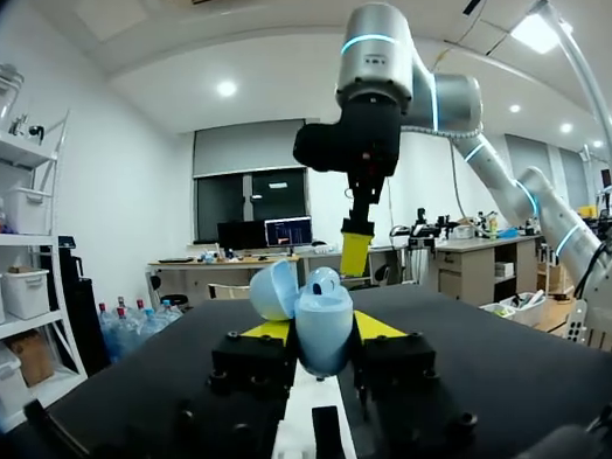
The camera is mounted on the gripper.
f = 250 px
<question>Figure out whether the spot at (215, 214) or the spot at (175, 65) is nearer the camera. Tell me briefly.</question>
<answer>The spot at (175, 65).</answer>
<question>Figure out whether the spot at (453, 33) or the earbud case located at (321, 320) is nearer the camera. Tell me briefly.</question>
<answer>The earbud case located at (321, 320).</answer>
<question>Figure out whether the spot at (341, 332) or the spot at (211, 221) is nearer the camera. Tell me briefly.</question>
<answer>The spot at (341, 332).</answer>
<question>How far away from the viewer does the spot at (495, 110) sit? A rough figure will do. Tell me briefly.</question>
<answer>2.3 metres.</answer>
<question>Estimate depth: the spot at (235, 118). A rough figure will do. Answer in a sentence.</question>
<answer>That's 2.8 metres.</answer>
